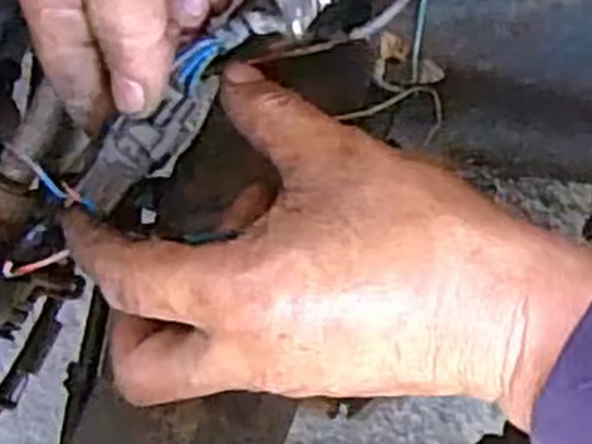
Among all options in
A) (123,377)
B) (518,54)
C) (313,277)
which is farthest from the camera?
(518,54)

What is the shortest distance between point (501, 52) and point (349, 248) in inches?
5.34

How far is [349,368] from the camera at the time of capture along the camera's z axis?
292mm

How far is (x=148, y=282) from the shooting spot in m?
0.290

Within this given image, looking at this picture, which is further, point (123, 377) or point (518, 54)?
point (518, 54)

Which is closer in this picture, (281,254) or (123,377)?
(281,254)

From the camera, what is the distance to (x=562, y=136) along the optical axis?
0.432 metres

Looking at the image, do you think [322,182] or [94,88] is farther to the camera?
[94,88]

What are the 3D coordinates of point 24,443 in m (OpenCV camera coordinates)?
(-0.276, 0.226, 0.947)

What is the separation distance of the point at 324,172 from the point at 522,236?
6.3 centimetres

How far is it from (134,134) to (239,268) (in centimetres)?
6.9

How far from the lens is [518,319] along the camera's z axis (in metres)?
0.278

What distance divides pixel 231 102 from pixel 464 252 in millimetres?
98

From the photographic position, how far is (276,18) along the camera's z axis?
34.0cm

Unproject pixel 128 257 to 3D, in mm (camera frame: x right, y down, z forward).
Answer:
(-53, 11, 296)

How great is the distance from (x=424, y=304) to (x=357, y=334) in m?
0.022

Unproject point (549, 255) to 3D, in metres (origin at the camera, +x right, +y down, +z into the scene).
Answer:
(0.075, 0.010, 0.285)

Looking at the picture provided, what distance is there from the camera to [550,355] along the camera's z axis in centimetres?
27.2

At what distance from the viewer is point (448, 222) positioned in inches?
11.26

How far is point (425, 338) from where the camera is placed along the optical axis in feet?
0.934

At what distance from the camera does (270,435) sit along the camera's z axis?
353 mm

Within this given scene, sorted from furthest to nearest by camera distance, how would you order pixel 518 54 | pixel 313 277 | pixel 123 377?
pixel 518 54 > pixel 123 377 > pixel 313 277

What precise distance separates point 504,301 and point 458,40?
0.433ft
